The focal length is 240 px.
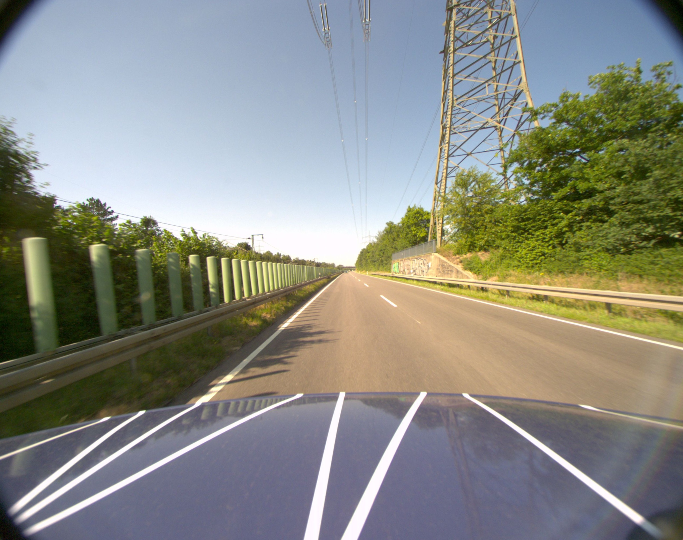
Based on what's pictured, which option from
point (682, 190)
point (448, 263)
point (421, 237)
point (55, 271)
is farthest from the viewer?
point (421, 237)

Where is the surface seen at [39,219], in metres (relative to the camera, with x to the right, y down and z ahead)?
(-5.19, -0.91, 4.11)

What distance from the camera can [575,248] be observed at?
1095 cm

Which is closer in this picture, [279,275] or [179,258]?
[179,258]

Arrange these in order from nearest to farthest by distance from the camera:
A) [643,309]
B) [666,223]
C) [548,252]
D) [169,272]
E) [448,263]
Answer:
[169,272]
[643,309]
[666,223]
[548,252]
[448,263]

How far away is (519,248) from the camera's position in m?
14.6

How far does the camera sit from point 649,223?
330 inches

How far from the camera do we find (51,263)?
16.0ft

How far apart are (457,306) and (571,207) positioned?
28.2 ft

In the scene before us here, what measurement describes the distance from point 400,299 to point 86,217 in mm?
11800

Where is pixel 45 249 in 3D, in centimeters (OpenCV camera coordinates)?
(-518, -41, 418)

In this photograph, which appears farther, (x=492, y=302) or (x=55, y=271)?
(x=492, y=302)

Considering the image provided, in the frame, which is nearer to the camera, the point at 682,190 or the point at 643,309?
the point at 643,309

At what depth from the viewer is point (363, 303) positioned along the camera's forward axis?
459 inches

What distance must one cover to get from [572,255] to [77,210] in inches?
704

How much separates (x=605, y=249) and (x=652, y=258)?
4.42 ft

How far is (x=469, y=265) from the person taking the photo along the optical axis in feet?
57.8

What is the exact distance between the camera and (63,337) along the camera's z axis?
4631 mm

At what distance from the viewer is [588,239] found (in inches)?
410

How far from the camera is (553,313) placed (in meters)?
7.69

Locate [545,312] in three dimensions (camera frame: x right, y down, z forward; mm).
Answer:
(6498, 1281, 7680)

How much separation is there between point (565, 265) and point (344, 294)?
38.1ft

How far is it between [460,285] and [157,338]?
14327 millimetres
